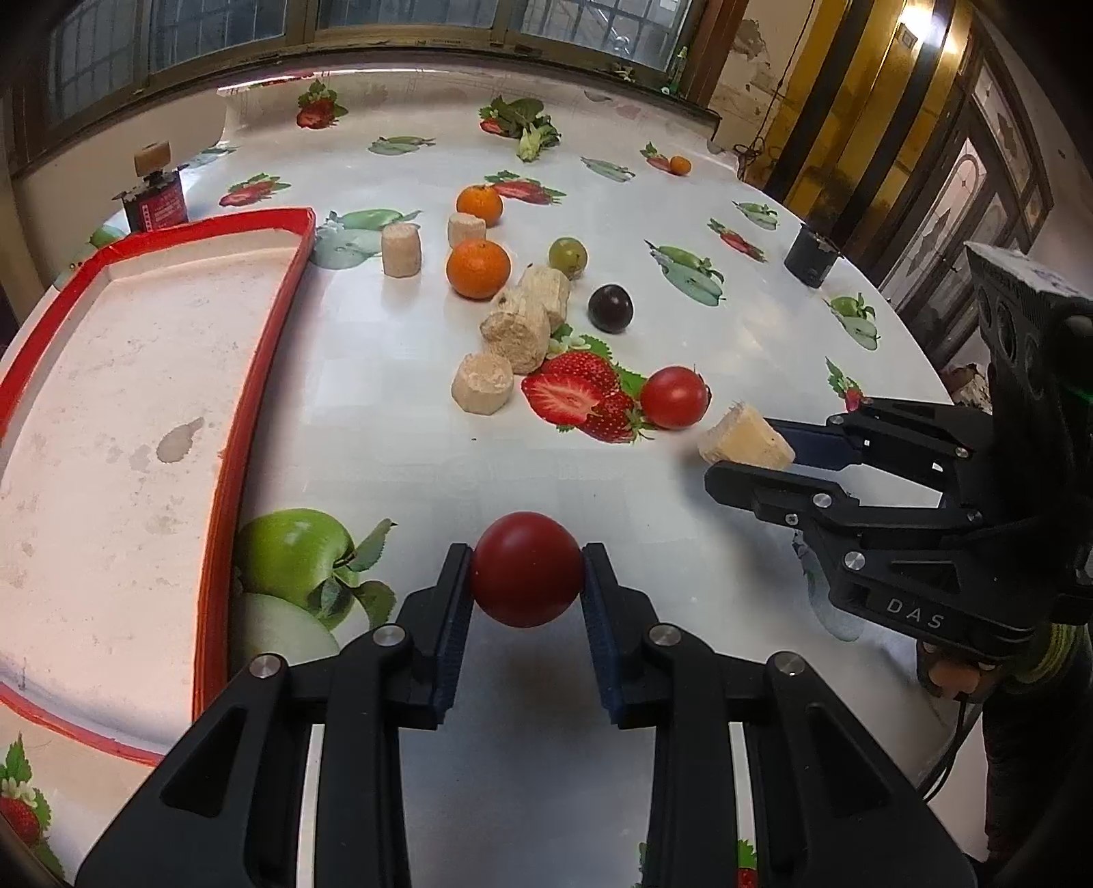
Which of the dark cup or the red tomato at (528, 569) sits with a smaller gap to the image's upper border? The dark cup.
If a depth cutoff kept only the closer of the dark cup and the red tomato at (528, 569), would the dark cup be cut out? Yes.
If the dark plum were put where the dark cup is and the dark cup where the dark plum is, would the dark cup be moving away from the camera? No.
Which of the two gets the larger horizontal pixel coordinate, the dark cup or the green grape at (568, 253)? The dark cup.
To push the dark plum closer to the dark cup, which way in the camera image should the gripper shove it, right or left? Right.
